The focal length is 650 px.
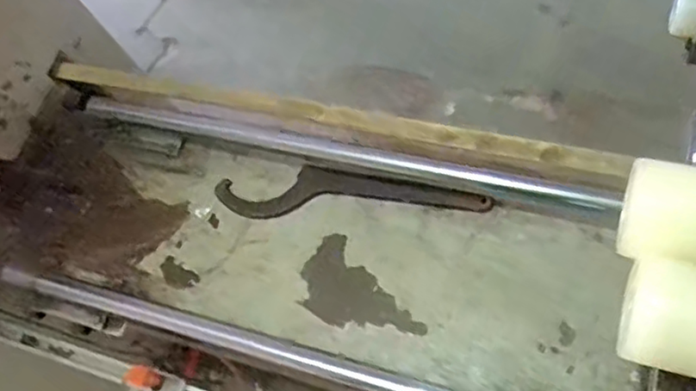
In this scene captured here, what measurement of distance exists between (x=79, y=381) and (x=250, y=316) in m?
0.731

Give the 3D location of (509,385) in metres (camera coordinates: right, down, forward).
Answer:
(0.160, 0.188, 0.639)

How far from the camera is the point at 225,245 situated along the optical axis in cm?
76.8

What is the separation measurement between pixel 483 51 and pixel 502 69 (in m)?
0.064

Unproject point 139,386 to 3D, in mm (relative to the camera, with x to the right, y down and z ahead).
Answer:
(-219, 201, 681)

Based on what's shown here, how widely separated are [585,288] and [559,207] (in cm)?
9.0

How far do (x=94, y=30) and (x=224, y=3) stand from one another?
80.6cm

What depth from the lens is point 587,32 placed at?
156.6 centimetres

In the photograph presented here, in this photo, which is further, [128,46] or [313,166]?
[128,46]

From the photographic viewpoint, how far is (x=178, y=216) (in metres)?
0.787

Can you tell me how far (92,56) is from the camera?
94.7 centimetres

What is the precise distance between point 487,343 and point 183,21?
1.349 metres

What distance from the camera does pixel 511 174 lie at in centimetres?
72.3

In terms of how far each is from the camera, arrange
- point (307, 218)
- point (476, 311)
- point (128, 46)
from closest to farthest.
1. point (476, 311)
2. point (307, 218)
3. point (128, 46)

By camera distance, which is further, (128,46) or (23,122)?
(128,46)

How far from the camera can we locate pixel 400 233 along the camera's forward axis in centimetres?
72.1

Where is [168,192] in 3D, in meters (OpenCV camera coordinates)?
(-0.221, -0.004, 0.796)

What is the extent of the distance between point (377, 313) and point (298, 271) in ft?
0.349

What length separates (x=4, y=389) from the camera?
3.948 feet

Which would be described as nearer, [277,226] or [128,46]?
[277,226]

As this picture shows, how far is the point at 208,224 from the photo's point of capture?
2.559ft

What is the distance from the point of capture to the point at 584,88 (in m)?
1.581

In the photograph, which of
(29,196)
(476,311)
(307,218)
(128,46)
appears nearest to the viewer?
(476,311)
